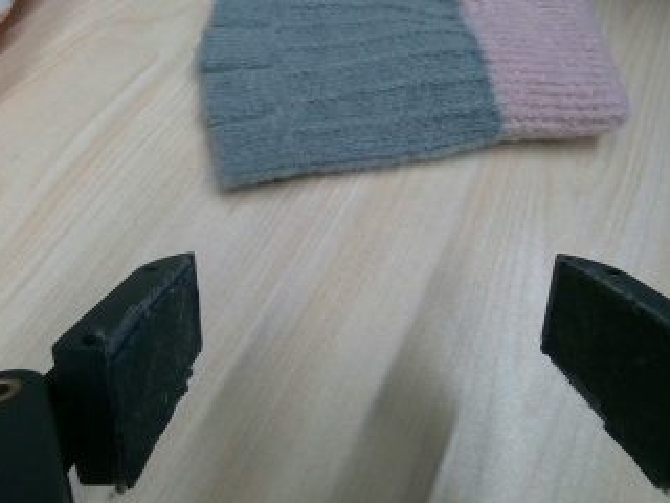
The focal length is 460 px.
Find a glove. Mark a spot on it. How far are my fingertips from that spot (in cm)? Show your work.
Where the fingertips would meet: pixel (371, 281), depth ~ 11.4 cm
Glove: pixel (382, 84), depth ~ 16.3 cm
Ahead = object depth - fingertip depth = 16.3 - 11.4 = 4.9 cm
Right of the fingertips ~ 0.8 cm
Down from the fingertips ~ -6.7 cm
Straight-line distance = sqrt(ahead**2 + right**2 + down**2) = sqrt(4.9**2 + 0.8**2 + (-6.7)**2) = 8.3 cm
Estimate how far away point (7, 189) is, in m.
0.138
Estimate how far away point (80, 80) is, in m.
0.160
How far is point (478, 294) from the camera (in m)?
0.141
